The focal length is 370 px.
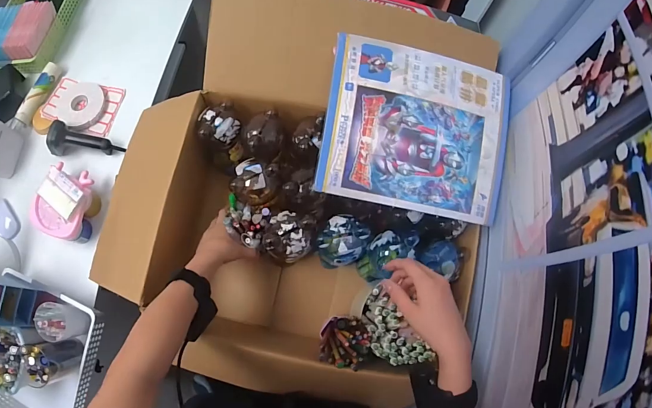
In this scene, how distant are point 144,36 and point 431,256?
81.2 cm

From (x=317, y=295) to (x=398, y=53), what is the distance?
447mm

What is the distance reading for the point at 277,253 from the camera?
21.90 inches

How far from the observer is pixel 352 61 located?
1.597ft

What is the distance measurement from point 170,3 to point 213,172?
1.607ft

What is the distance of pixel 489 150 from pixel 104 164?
2.414 feet

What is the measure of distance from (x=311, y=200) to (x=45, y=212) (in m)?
0.530

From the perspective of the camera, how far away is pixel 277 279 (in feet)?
2.229

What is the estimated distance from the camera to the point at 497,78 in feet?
1.645

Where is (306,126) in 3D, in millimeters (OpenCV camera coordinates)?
(-29, -125, 582)

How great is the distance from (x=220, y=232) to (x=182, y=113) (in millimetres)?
212

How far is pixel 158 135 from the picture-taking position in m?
0.577

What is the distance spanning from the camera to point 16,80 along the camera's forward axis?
632 mm

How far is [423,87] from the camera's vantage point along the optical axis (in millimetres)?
498

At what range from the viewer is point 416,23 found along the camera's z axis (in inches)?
21.10

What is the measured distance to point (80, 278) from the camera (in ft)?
1.991

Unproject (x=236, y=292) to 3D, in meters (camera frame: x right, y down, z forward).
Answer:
(-0.163, 0.167, 0.658)

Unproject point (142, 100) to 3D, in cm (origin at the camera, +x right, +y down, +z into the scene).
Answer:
(-40.2, -23.6, 72.0)
